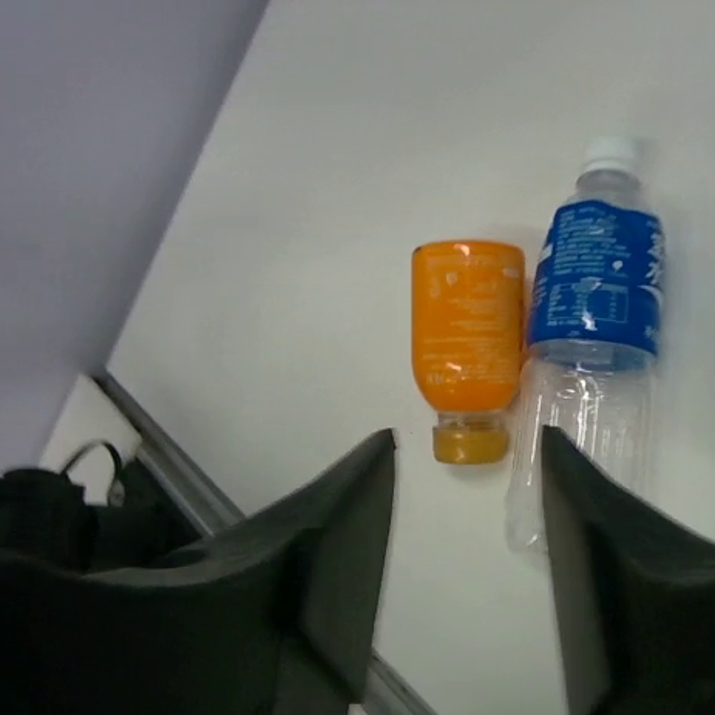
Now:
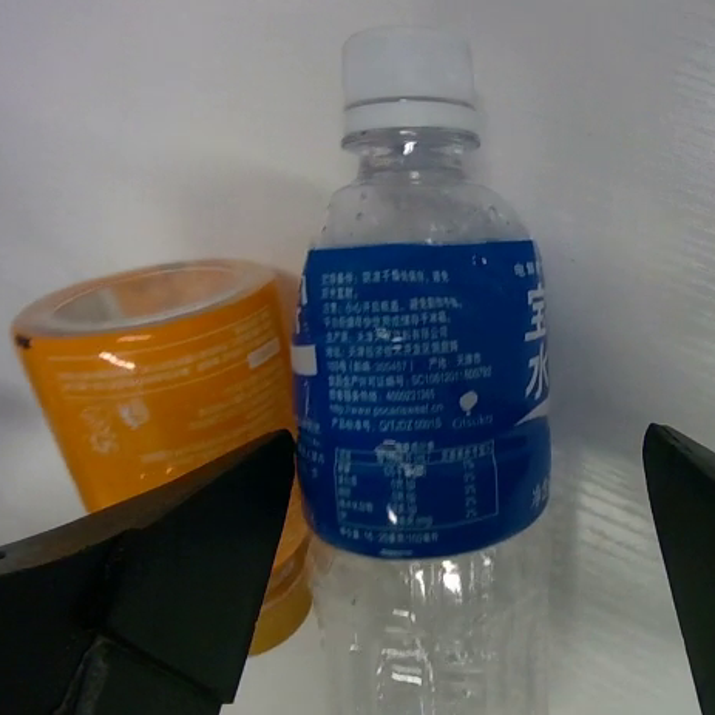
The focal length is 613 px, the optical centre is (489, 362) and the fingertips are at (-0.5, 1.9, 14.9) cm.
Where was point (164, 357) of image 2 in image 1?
[472, 253]
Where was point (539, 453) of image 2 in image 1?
[651, 311]
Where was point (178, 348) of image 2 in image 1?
[479, 251]
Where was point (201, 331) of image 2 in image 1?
[490, 248]
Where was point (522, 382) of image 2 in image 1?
[645, 269]
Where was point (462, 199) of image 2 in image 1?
[626, 197]
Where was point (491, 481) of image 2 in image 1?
[624, 304]
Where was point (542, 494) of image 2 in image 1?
[651, 334]
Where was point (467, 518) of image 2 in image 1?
[609, 318]
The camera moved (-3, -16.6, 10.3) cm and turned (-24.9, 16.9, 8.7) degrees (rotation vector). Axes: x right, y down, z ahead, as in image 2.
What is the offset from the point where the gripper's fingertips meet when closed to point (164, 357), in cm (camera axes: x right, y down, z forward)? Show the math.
In image 1: (472, 253)
Lens distortion: small
Corrected for the turn = (472, 253) rotated by (24.9, -16.9, -8.7) degrees = (212, -66)
Parallax in y = -66 - 357 = -423 px
Pixels from centre = -66 - 362 = -428 px
Depth = (focal length * move down - pixels from centre * move ahead) / parallax = (613 * (-16.6) - (-428) * 10.3) / (-423) = (-10175.8 - (-4408.4)) / (-423) = -5767.4 / (-423) = 13.6 cm
Right of the camera = (x - centre x) * depth / focal length = (164 - 489) * 13.6 / 613 = -7.2 cm
Down from the camera = (y - centre y) * depth / focal length = (357 - 362) * 13.6 / 613 = -0.1 cm
Offset = (right, down, depth) - fingertips = (-7.2, -0.1, 13.6) - (-0.5, 1.9, 14.9) = (-6.7, -2.0, -1.3) cm
If I closed now, would that point be between the fingertips? no
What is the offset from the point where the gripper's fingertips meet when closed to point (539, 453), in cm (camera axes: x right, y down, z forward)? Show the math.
In image 1: (651, 311)
Lens distortion: small
Corrected for the turn = (651, 311) rotated by (24.9, -16.9, -8.7) degrees = (441, 5)
Parallax in y = 5 - 453 = -448 px
Pixels from centre = 5 - 362 = -357 px
Depth = (focal length * move down - pixels from centre * move ahead) / parallax = (613 * (-16.6) - (-357) * 10.3) / (-448) = (-10175.8 - (-3677.1)) / (-448) = -6498.7 / (-448) = 14.5 cm
Right of the camera = (x - centre x) * depth / focal length = (539 - 489) * 14.5 / 613 = 1.2 cm
Down from the camera = (y - centre y) * depth / focal length = (453 - 362) * 14.5 / 613 = 2.2 cm
Offset = (right, down, depth) - fingertips = (1.2, 2.2, 14.5) - (-0.5, 1.9, 14.9) = (1.7, 0.3, -0.4) cm
If I closed now, would that point be between the fingertips? yes
